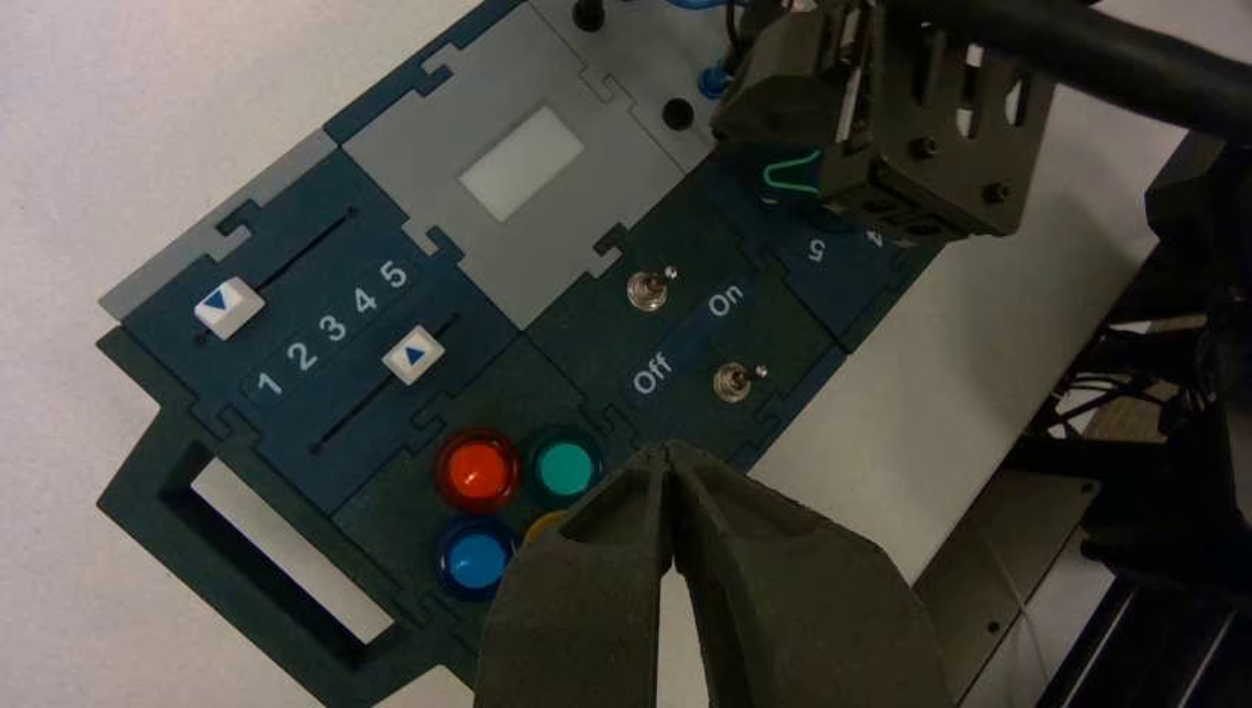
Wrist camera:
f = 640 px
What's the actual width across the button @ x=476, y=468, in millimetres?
Probably around 32 millimetres.
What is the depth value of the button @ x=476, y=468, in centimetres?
Close to 24.1 centimetres.
